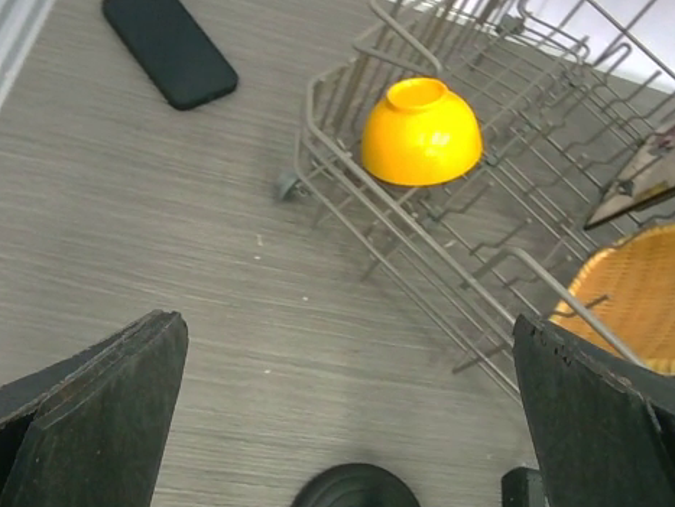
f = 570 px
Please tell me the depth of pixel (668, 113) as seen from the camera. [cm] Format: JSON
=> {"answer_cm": 74}
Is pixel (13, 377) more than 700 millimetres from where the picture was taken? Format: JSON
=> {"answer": false}
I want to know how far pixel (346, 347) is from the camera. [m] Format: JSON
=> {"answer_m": 0.49}
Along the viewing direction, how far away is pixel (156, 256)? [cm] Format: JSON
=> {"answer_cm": 48}
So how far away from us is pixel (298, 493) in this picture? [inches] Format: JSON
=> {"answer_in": 17}
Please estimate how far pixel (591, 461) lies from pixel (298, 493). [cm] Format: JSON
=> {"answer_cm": 37}
